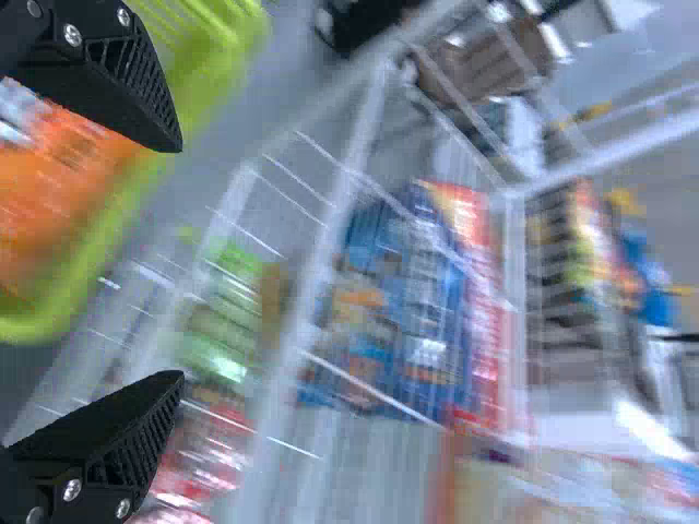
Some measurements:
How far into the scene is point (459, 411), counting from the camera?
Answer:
40.3 cm
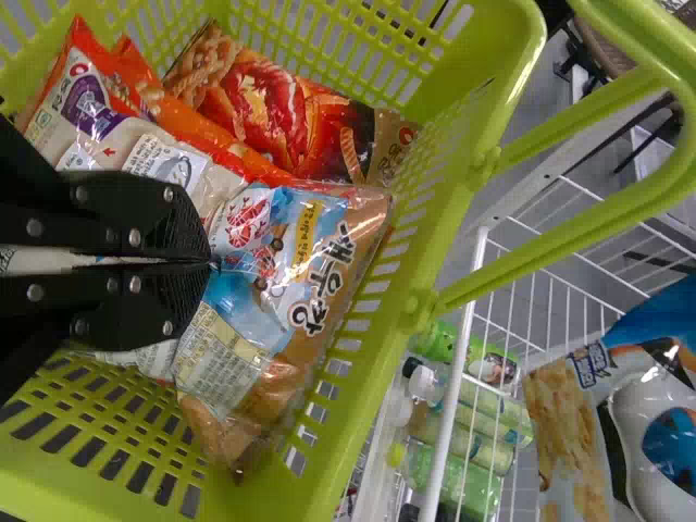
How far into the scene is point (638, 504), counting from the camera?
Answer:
29.2 cm
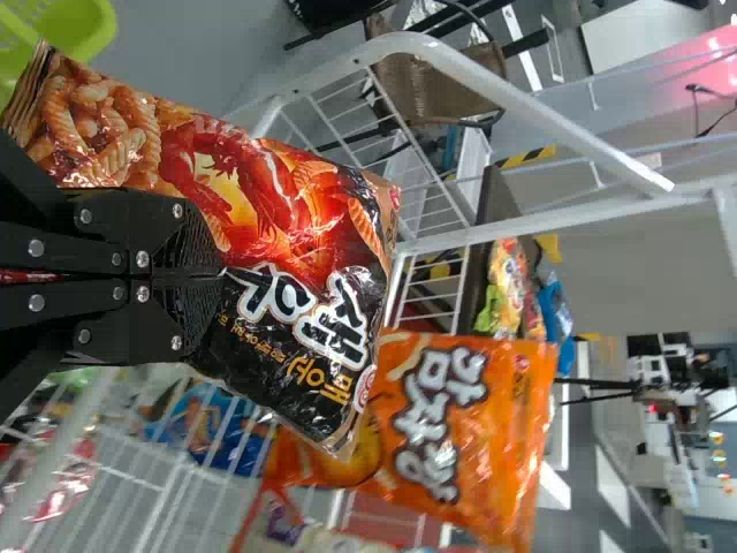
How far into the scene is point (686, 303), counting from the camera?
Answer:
200.1 cm
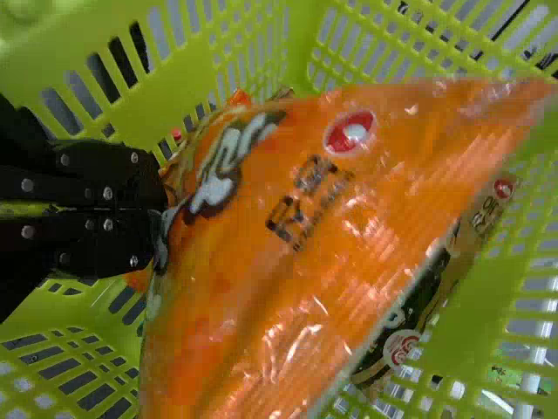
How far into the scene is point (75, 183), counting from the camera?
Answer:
11.2 cm
